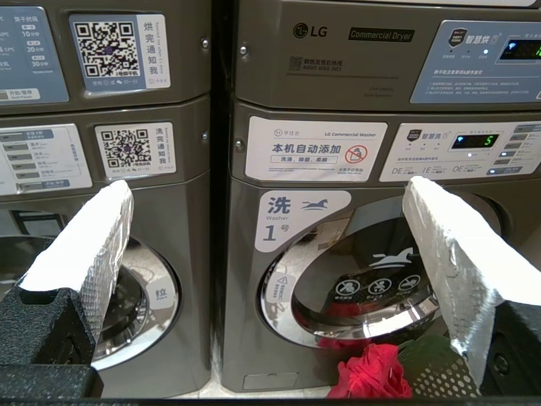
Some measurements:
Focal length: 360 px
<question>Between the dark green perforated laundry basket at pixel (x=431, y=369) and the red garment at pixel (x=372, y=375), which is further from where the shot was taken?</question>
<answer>dark green perforated laundry basket</answer>
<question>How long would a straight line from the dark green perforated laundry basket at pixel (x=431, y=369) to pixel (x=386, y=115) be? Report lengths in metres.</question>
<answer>0.887</answer>
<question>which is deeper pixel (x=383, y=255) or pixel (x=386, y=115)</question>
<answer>pixel (x=383, y=255)</answer>
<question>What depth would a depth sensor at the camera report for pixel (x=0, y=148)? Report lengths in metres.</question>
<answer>0.429</answer>
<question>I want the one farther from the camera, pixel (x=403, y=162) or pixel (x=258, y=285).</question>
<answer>pixel (x=258, y=285)</answer>
